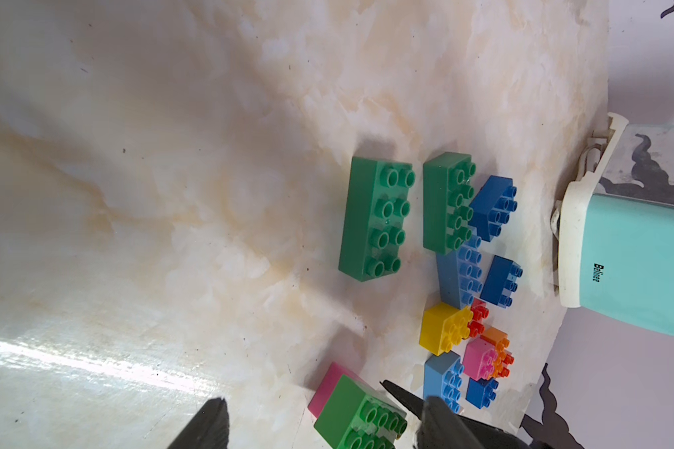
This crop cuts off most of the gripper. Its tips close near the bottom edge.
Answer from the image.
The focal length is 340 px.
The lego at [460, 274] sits 27.1 cm from the camera.
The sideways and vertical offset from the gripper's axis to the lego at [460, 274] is 11.3 cm right and 6.4 cm down.
